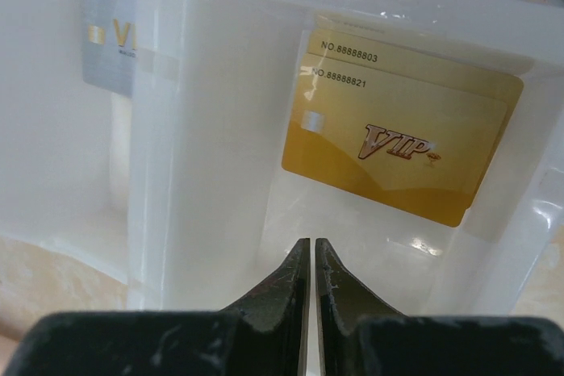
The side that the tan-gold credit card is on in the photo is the right.
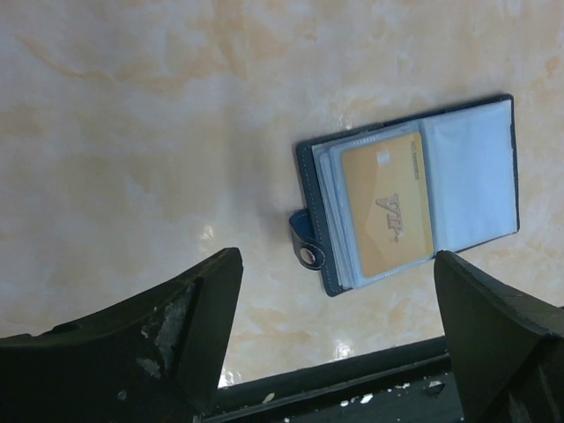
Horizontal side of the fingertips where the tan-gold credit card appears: right
